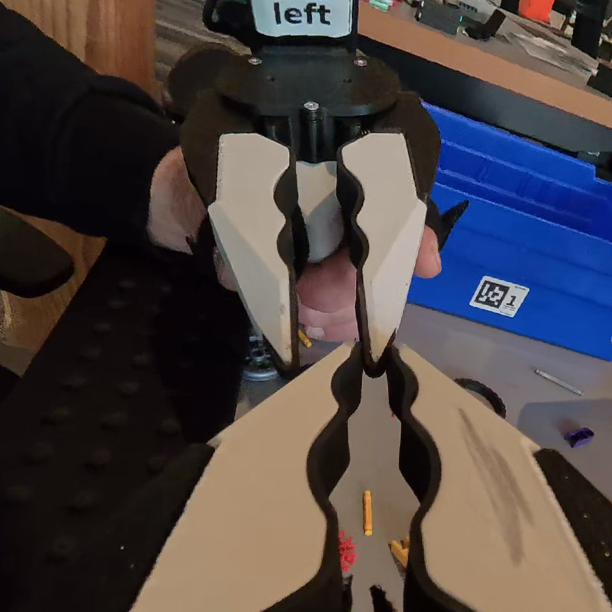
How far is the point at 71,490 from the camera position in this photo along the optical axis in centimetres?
21.2

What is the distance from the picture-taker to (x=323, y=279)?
232 mm

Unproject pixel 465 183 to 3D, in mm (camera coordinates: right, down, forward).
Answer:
(173, -123, 555)

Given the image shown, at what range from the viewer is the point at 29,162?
13.79 inches

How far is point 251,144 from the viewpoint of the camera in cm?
20.2

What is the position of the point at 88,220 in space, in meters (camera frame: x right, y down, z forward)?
(-0.128, -0.046, 0.355)

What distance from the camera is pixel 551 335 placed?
1.383ft

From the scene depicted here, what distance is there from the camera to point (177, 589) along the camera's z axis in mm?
66

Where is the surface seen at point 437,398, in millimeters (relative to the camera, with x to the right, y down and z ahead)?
(28, 20, 105)

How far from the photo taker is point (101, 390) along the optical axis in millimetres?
258

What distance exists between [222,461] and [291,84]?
0.174 m

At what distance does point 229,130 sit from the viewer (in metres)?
0.210

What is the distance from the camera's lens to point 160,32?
3.656 metres
